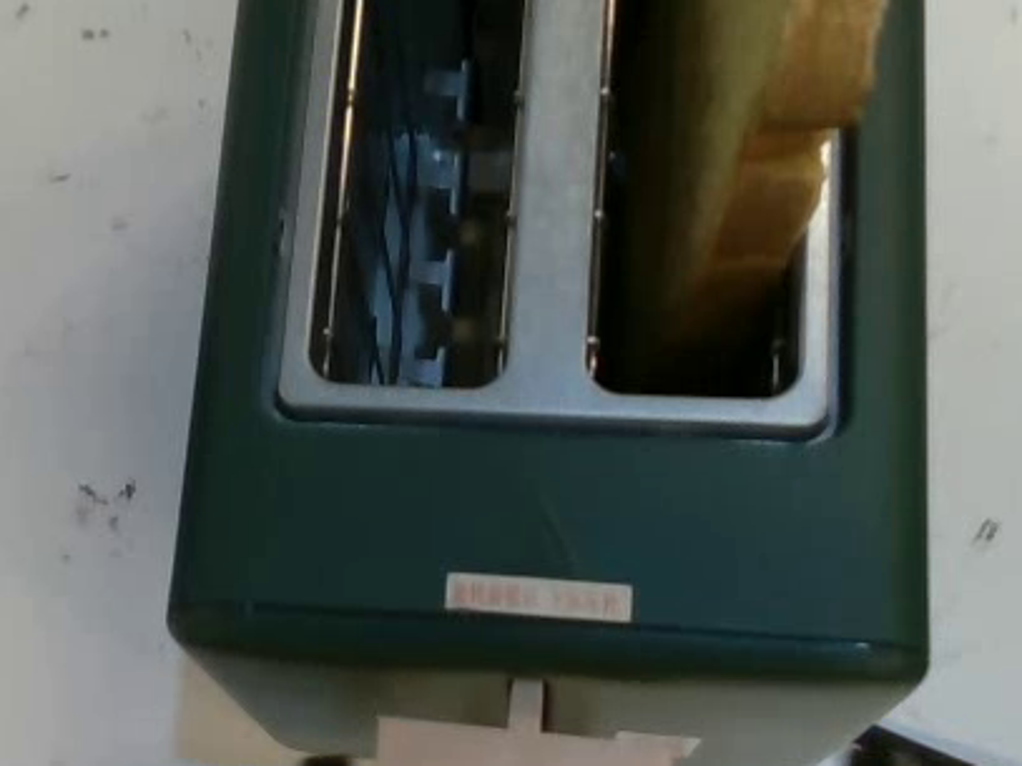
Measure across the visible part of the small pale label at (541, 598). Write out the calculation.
True span ≈ 3.0 cm
Opposite edges: (448, 591), (631, 605)
Span in pixels = √((631 − 448)² + (605 − 591)²) = 184 px
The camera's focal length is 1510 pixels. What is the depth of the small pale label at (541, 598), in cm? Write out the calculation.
Depth = focal length × true span ÷ span in pixels = 1510 × 3.0 ÷ 184 = 24.6 cm
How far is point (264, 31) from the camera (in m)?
0.305
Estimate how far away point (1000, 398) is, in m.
0.413
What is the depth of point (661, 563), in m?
0.252
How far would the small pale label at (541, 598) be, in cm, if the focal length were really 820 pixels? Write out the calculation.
Depth = focal length × true span ÷ span in pixels = 820 × 3.0 ÷ 184 = 13.4 cm
